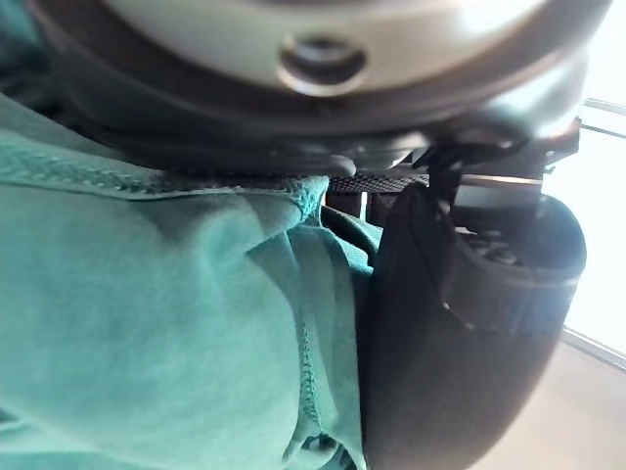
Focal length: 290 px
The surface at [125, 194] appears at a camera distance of 0.06m.
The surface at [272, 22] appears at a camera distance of 0.04m.
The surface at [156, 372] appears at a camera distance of 0.06m.
